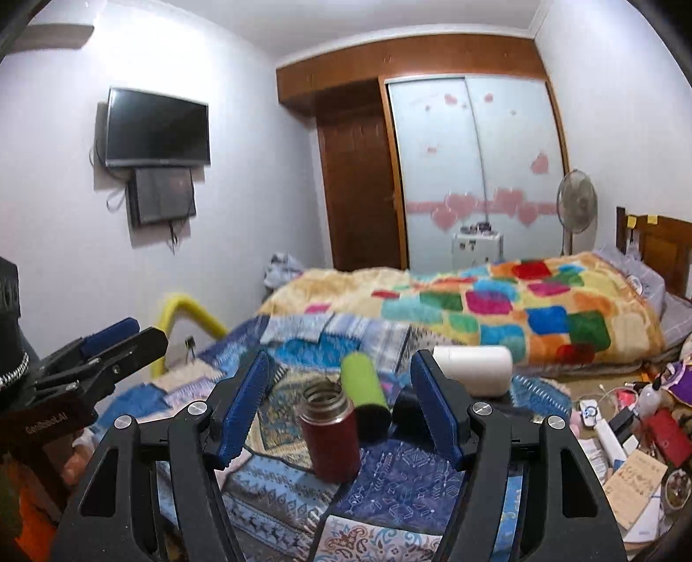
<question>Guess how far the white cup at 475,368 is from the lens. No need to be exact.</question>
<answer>0.4 m</answer>
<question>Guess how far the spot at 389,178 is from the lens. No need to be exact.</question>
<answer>2.7 m</answer>
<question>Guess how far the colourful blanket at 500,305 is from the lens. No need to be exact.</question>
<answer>0.8 m</answer>
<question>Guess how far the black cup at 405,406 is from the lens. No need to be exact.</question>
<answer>0.3 m</answer>
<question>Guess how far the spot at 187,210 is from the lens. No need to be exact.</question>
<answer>1.3 m</answer>
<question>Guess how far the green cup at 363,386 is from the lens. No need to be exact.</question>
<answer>0.4 m</answer>
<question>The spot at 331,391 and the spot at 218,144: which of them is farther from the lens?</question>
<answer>the spot at 218,144</answer>
